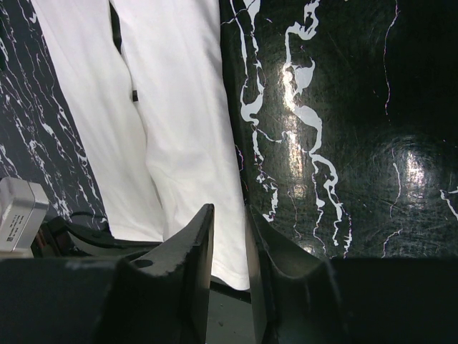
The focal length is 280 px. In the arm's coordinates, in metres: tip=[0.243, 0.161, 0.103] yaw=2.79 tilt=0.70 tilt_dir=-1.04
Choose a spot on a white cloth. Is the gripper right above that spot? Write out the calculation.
White cloth: pixel (170, 36)
Spot straight below the gripper: (293, 156)
Gap right in the picture ≈ -0.107 m
Gap up in the picture ≈ 0.086 m
Picture right, in the arm's axes = (cos(yaw), sin(yaw)) = (cos(2.79), sin(2.79)) = (-0.939, 0.344)
Picture up, in the arm's axes = (-sin(yaw), cos(yaw)) = (-0.344, -0.939)
Move = gap right · picture right + gap up · picture up = -0.107 · (-0.939, 0.344) + 0.086 · (-0.344, -0.939) = (0.071, -0.118) m
Target = tip + move = (0.243, 0.161) + (0.071, -0.118) = (0.314, 0.043) m
Length of the move = √(0.071² + (-0.118)²) = 0.138 m
Lined up (within 0.02 m)? 0.138 ≥ 0.02, so no
